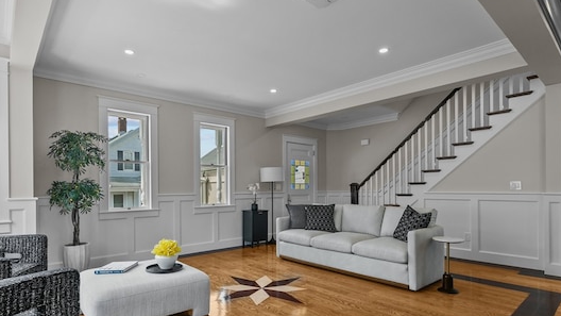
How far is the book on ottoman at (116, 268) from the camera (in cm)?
292.0
